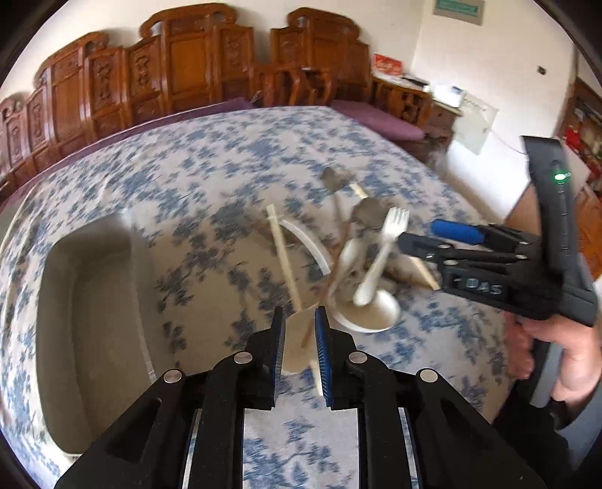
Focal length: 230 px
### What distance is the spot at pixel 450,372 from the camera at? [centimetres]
Maybe 16.5 cm.

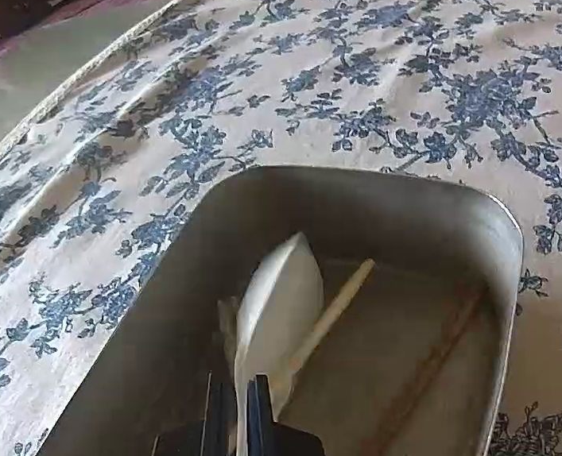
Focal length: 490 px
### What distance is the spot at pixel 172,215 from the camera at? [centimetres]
Maybe 28.0 cm.

